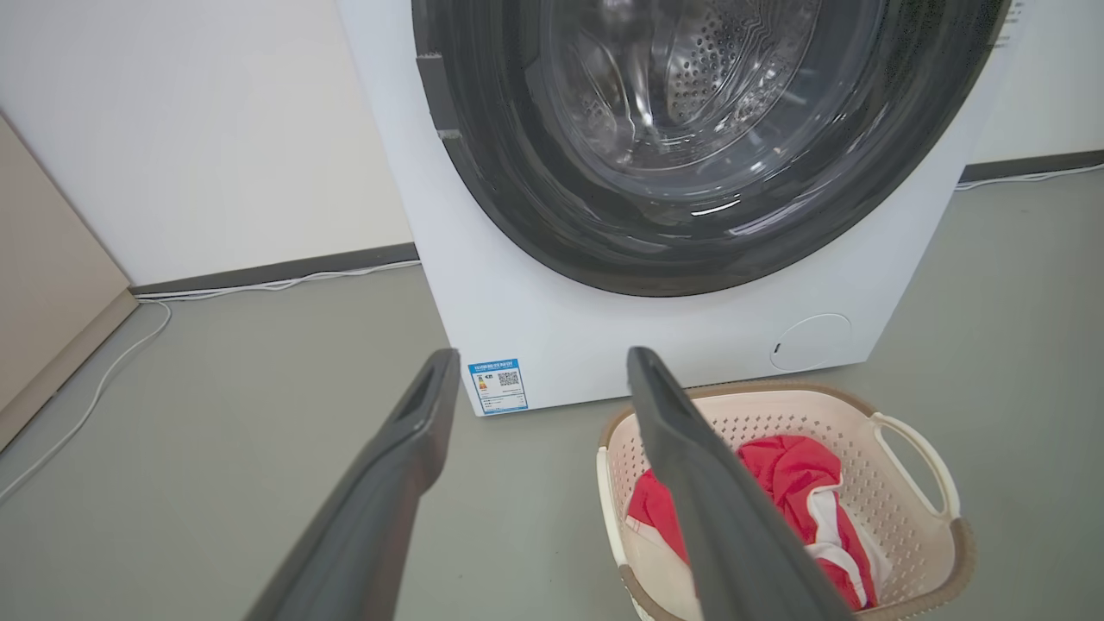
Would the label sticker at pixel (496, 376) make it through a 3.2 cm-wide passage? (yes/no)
No

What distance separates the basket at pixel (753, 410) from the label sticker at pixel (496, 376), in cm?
32.9 cm

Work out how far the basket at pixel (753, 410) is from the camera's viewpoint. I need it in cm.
50.2 cm

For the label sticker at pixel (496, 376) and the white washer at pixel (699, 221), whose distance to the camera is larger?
The label sticker

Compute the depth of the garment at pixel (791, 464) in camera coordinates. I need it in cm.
46.3 cm

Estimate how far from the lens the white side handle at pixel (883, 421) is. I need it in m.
0.421 m

